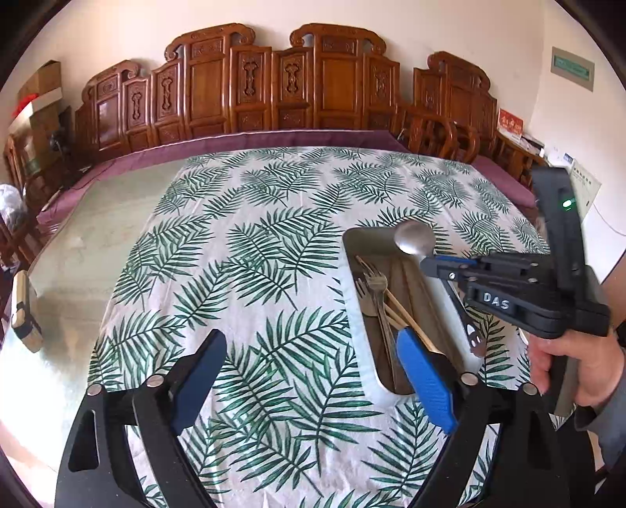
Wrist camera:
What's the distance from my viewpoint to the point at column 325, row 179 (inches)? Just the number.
19.5
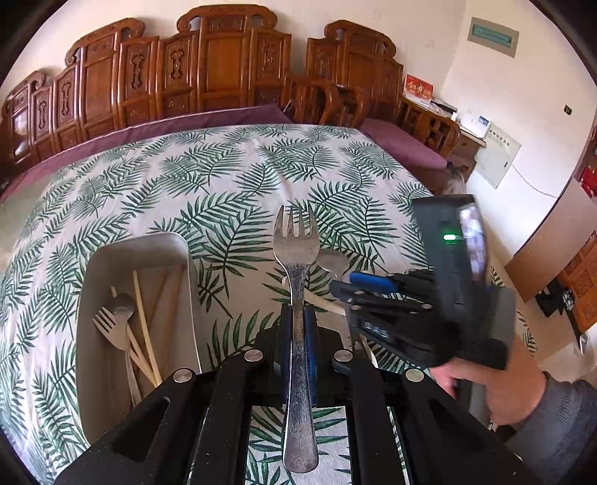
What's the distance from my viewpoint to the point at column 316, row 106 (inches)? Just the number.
29.7
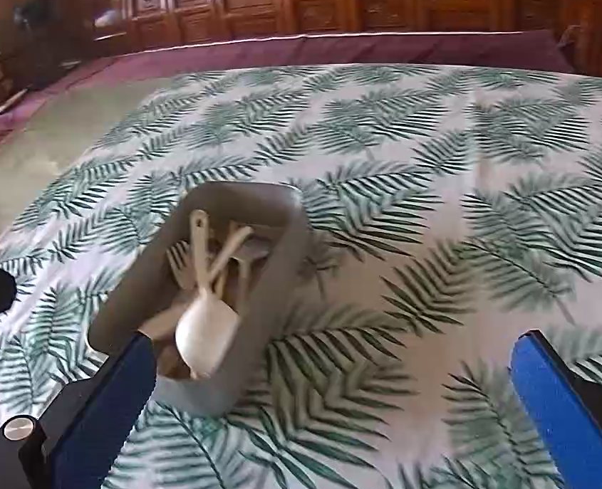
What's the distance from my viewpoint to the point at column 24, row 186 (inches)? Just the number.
25.0
